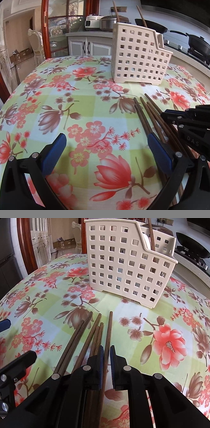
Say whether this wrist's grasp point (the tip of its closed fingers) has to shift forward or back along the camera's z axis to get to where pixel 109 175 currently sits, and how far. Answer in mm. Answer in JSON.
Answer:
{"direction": "back", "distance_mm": 25}

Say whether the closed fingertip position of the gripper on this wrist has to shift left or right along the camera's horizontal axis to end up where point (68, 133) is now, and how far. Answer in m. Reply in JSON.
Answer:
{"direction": "left", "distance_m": 0.061}

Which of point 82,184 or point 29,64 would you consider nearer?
point 82,184

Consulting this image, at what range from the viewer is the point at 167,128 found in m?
0.153

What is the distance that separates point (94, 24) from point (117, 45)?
116.4cm

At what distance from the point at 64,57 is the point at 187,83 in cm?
56.7

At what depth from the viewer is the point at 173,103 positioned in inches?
8.09

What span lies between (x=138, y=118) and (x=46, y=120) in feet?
0.556

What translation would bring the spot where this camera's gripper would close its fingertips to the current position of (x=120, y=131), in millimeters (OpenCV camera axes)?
(22, 6, 22)

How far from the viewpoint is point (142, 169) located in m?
0.109

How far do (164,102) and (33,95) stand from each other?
0.325m

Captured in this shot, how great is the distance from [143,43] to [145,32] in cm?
2.6

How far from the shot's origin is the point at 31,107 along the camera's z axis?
18.0 cm

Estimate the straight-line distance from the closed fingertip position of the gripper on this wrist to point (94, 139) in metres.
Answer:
0.026

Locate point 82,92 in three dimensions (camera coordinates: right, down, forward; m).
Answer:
(-0.049, -0.028, 0.218)

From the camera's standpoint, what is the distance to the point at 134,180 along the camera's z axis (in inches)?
3.85

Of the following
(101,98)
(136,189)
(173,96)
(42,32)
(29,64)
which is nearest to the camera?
(136,189)

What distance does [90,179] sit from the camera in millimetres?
99

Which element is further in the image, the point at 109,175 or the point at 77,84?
the point at 77,84

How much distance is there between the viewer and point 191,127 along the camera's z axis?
0.284ft

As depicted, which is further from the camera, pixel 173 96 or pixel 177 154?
pixel 173 96

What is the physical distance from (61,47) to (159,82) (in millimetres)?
1419

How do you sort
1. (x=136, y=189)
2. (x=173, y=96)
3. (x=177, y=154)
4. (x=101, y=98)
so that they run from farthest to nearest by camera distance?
(x=173, y=96) > (x=101, y=98) > (x=136, y=189) > (x=177, y=154)

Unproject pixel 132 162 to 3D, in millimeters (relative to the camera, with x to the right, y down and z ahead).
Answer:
(37, 79, 117)

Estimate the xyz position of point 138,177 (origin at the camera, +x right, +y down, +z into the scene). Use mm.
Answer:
(44, 96, 100)

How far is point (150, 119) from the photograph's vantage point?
17.1cm

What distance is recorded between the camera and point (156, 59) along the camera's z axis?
20.1 centimetres
